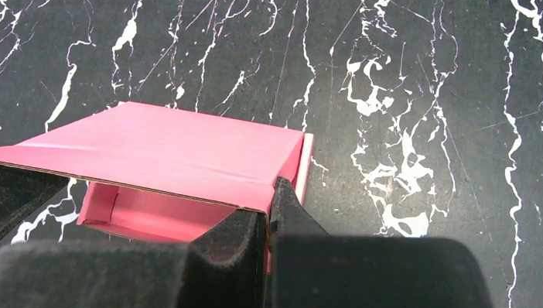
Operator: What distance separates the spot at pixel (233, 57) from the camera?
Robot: around 9.6 inches
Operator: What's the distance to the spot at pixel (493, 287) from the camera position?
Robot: around 7.4 inches
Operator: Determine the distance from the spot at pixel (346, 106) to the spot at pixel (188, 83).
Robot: around 4.5 inches
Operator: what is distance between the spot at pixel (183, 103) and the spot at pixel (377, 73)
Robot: around 5.4 inches
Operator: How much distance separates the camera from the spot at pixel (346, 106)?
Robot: around 8.8 inches
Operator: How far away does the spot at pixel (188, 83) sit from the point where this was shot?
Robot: around 9.7 inches
